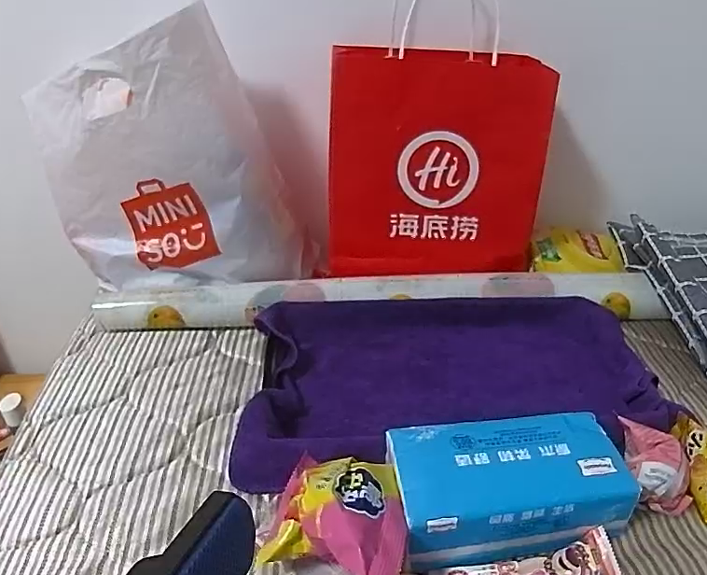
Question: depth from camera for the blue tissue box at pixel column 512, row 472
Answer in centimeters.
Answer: Around 33.5 cm.

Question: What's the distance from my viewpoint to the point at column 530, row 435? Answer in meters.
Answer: That's 0.362 m.

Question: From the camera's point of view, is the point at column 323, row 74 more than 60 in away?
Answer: no

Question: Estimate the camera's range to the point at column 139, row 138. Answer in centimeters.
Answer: It's about 50.6 cm away.

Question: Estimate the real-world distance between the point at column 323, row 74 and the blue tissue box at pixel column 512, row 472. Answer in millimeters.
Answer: About 498 mm, straight-line.

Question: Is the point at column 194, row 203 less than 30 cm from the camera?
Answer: no

